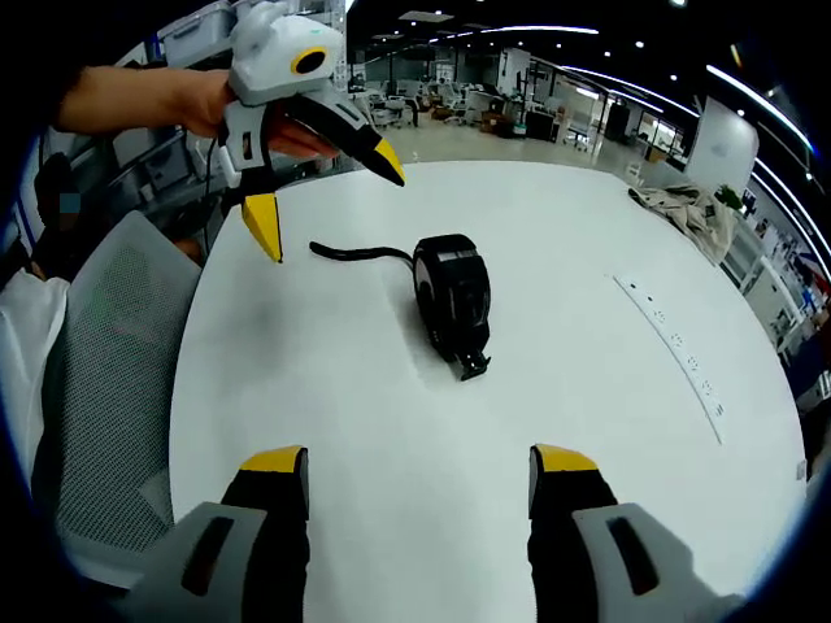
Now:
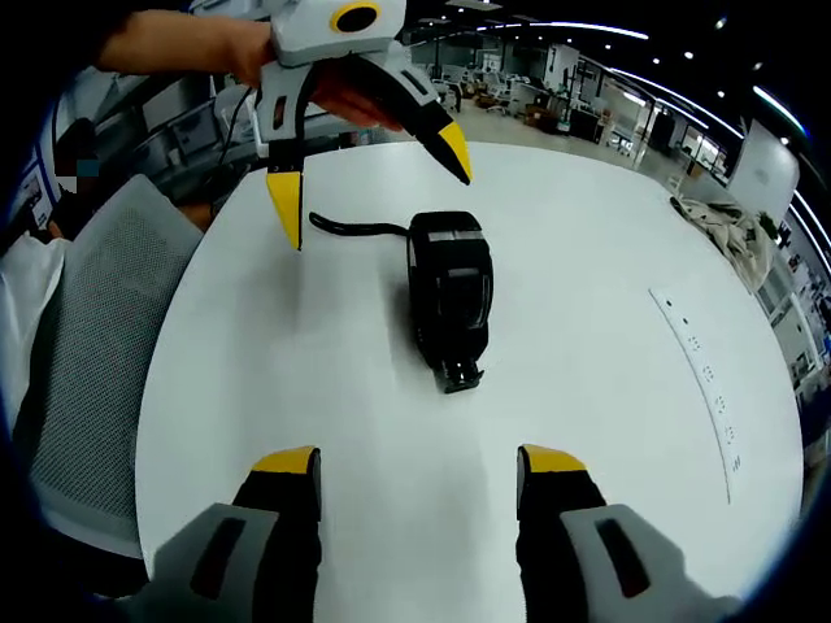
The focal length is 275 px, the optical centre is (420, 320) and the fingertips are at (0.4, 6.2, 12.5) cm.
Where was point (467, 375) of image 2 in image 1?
[476, 364]
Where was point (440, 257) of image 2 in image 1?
[450, 273]
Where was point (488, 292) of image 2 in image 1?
[488, 296]
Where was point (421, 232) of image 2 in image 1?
[431, 254]
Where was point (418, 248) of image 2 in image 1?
[430, 267]
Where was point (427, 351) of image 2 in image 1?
[442, 348]
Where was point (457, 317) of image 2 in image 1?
[466, 318]
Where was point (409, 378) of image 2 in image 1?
[429, 373]
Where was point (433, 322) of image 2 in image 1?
[447, 324]
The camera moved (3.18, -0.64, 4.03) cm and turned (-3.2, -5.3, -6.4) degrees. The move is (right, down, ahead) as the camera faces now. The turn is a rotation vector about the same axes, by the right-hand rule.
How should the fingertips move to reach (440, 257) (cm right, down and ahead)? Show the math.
Same point in image 1: (450, 273)
Lens distortion: small
With the camera's turn undone = (450, 273) rotated by (3.2, 5.3, 6.4) degrees = (483, 261)
Parallax in x = 483 - 440 = 43 px
Pixels from centre = 483 - 420 = 63 px
Depth = (focal length · move right - pixels from centre · move ahead) / parallax = (275 · 3.18 - 63 · 4.03) / 43 = (874.5 - 253.89) / 43 = 620.61 / 43 = 14.4 cm
Right of the camera = (x - centre x) · depth / focal length = (440 - 420) · 14.4 / 275 = 1.0 cm
Down from the camera = (y - centre y) · depth / focal length = (257 - 320) · 14.4 / 275 = -3.3 cm
From the fingertips = (right, down, depth) - fingertips = (1.0, -3.3, 14.4) - (0.4, 6.2, 12.5) = (0.6, -9.5, 1.9) cm
Between the fingers? no
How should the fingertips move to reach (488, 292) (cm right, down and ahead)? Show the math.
Same point in image 1: (488, 296)
Lens distortion: small
With the camera's turn undone = (488, 296) rotated by (3.2, 5.3, 6.4) degrees = (519, 289)
Parallax in x = 519 - 488 = 31 px
Pixels from centre = 519 - 420 = 99 px
Depth = (focal length · move right - pixels from centre · move ahead) / parallax = (275 · 3.18 - 99 · 4.03) / 31 = (874.5 - 398.97) / 31 = 475.53 / 31 = 15.3 cm
Right of the camera = (x - centre x) · depth / focal length = (488 - 420) · 15.3 / 275 = 3.8 cm
Down from the camera = (y - centre y) · depth / focal length = (292 - 320) · 15.3 / 275 = -1.6 cm
From the fingertips = (right, down, depth) - fingertips = (3.8, -1.6, 15.3) - (0.4, 6.2, 12.5) = (3.4, -7.8, 2.8) cm
Between the fingers? no
